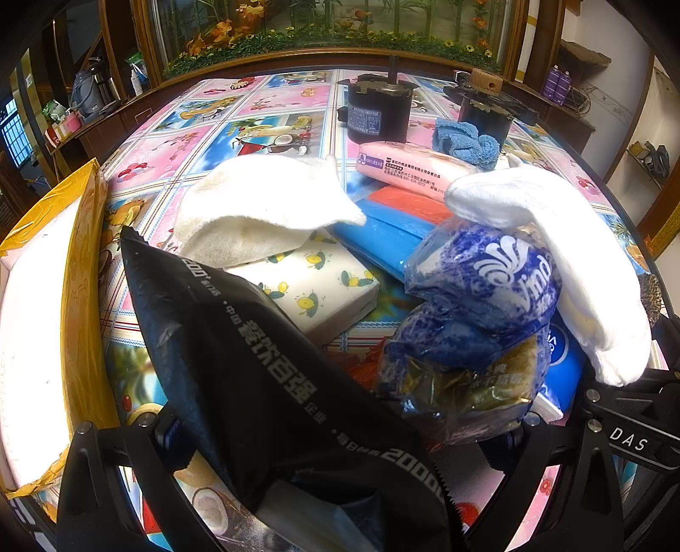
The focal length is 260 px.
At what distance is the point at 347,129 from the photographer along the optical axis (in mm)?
223

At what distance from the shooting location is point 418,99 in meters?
0.321

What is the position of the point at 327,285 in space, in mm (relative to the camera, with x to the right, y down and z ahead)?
(-5, 0, 107)

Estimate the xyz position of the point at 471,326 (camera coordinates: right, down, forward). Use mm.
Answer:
(36, 11, 64)

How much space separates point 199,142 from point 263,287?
0.842 ft

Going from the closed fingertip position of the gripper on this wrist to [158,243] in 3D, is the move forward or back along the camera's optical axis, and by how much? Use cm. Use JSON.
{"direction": "forward", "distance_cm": 2.9}

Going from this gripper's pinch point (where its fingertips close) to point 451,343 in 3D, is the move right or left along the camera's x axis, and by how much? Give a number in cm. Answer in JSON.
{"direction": "right", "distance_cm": 3.1}

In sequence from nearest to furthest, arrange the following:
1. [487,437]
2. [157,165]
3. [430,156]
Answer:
1. [487,437]
2. [430,156]
3. [157,165]

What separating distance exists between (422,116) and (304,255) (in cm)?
28.6

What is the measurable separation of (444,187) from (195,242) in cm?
13.3

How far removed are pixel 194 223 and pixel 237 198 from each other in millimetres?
23

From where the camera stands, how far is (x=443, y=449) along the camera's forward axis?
0.309 ft

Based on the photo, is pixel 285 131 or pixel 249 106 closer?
pixel 285 131

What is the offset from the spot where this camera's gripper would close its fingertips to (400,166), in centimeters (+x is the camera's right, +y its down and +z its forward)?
(3.8, -10.9, 1.8)

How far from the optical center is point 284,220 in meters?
0.086

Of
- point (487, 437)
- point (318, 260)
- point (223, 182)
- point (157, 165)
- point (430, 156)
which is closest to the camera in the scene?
point (487, 437)

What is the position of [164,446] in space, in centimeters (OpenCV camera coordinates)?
(-5.5, 5.1, 5.6)

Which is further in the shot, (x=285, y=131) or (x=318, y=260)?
(x=285, y=131)

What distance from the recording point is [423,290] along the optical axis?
0.072 meters

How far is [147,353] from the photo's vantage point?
11.5cm

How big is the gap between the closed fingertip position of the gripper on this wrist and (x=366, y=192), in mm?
116

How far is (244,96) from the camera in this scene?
34.3cm

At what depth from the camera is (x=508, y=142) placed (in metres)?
0.259

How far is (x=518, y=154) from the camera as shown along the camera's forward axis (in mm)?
242

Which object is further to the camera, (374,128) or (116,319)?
(374,128)

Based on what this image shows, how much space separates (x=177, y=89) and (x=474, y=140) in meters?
1.464
